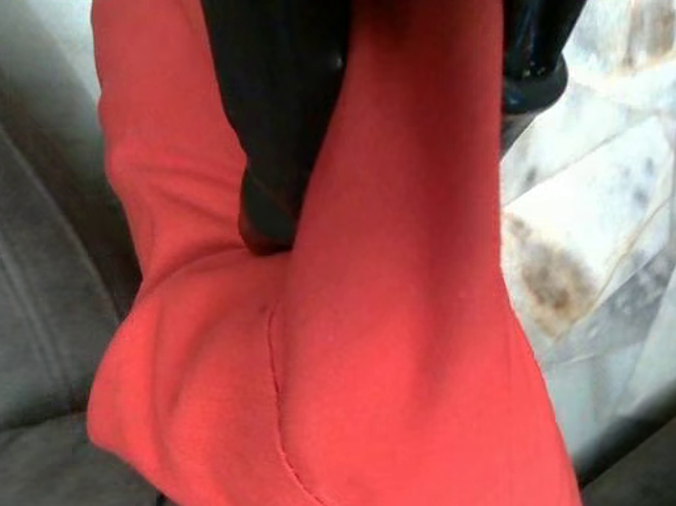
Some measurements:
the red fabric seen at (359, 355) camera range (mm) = 55
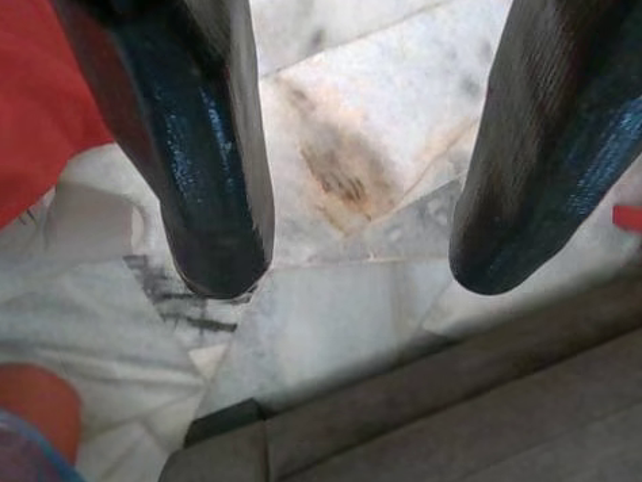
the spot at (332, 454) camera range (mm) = 735
